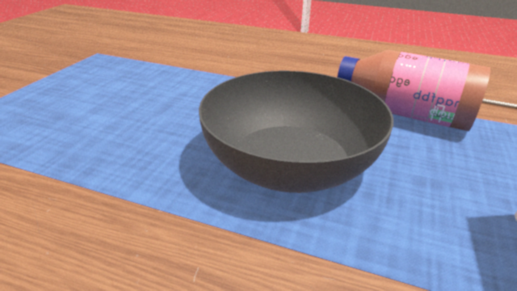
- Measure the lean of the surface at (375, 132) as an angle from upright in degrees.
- ~27 deg.
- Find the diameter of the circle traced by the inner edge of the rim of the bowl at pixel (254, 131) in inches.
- ~5.0 in.
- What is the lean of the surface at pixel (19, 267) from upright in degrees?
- ~90 deg.
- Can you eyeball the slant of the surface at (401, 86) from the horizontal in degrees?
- ~72 deg.
